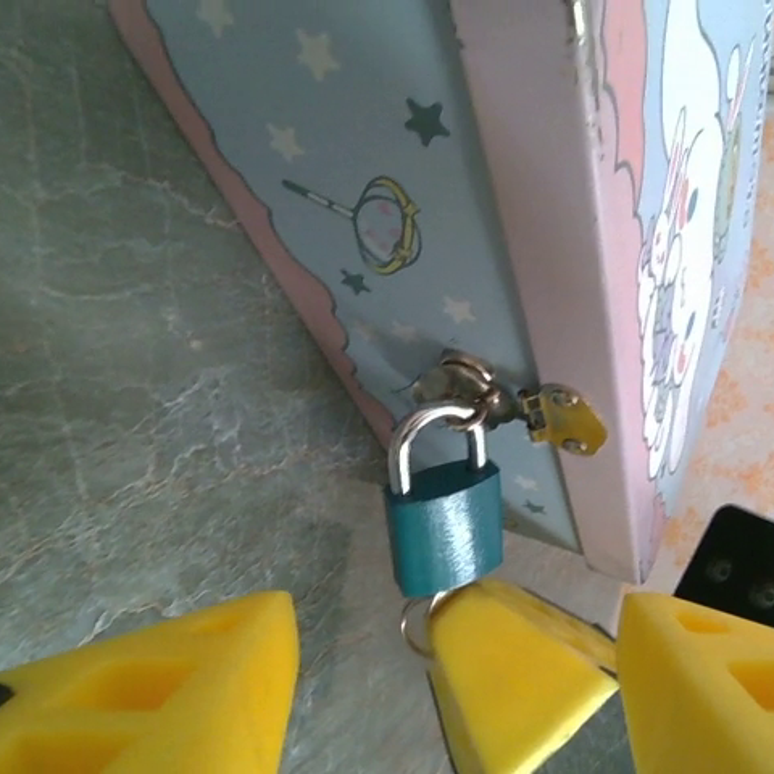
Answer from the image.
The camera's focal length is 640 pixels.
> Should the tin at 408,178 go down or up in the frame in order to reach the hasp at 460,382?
Down.
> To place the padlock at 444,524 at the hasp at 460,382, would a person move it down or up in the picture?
Up.
